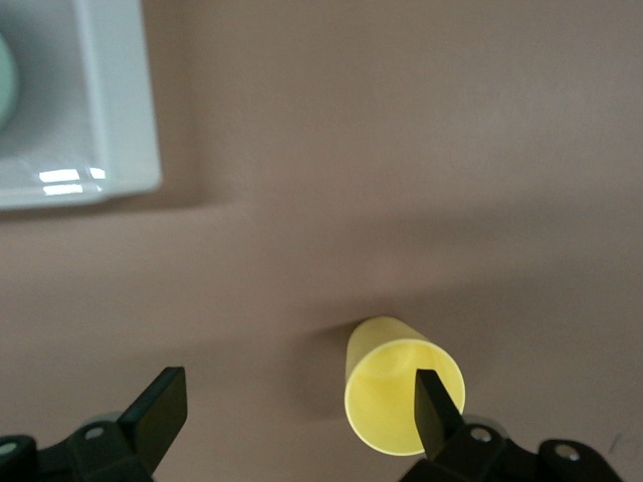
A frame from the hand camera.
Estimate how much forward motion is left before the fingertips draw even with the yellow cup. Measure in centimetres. About 9.0cm.
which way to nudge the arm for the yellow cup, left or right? Right.
